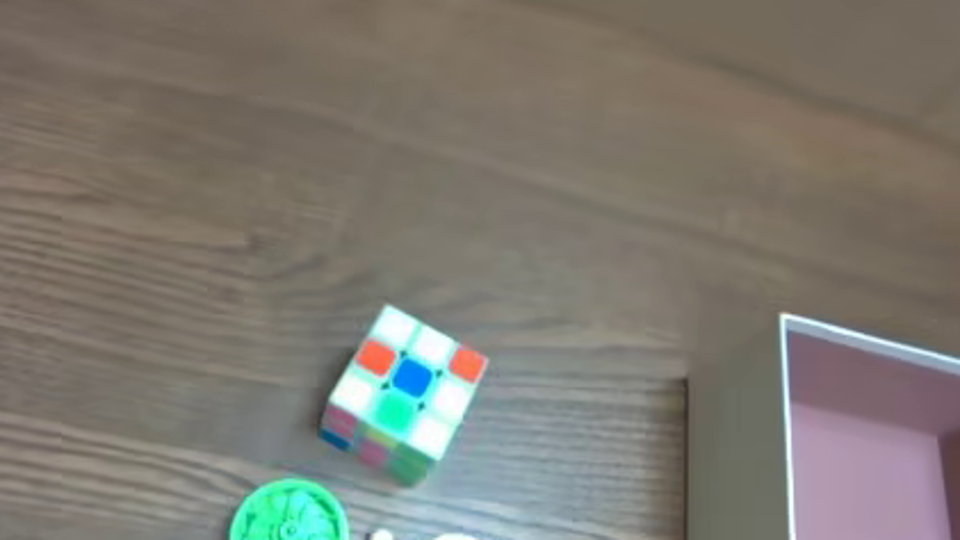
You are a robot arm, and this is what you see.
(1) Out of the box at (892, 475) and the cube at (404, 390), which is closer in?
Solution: That would be the cube.
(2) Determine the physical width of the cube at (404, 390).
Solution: Approximately 5.6cm.
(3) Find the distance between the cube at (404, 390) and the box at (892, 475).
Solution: 32.7cm
